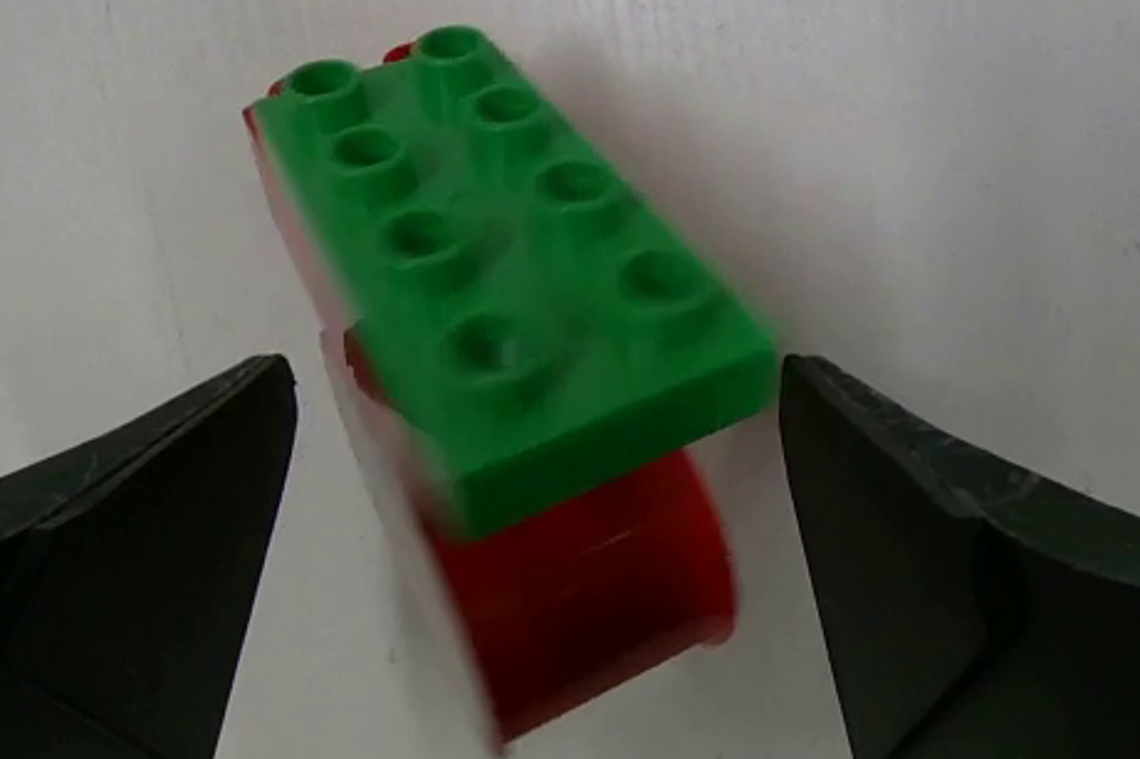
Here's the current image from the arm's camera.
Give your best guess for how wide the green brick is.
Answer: about 3.1 centimeters
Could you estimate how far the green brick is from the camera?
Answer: about 9.5 centimeters
